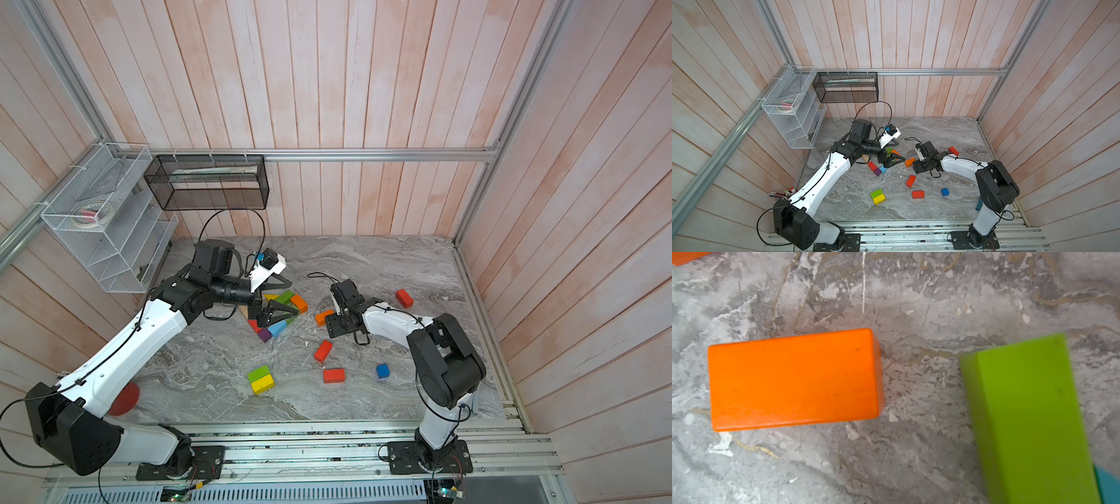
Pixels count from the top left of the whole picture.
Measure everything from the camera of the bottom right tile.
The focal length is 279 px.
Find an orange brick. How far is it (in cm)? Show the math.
Position in the image: (794, 379)
Endpoints: (710, 387), (881, 373)
Span in the image = √((881 - 710)² + (387 - 373)²) = 172 px
Physical span ≈ 6.2 cm
Depth = focal length · physical span / span in the image = 279 · 6.2 / 172 = 10.1 cm
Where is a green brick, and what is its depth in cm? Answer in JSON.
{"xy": [1032, 433], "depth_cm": 9.1}
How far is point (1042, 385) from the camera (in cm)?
9.1
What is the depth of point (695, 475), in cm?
13.0
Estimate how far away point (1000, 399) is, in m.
0.092
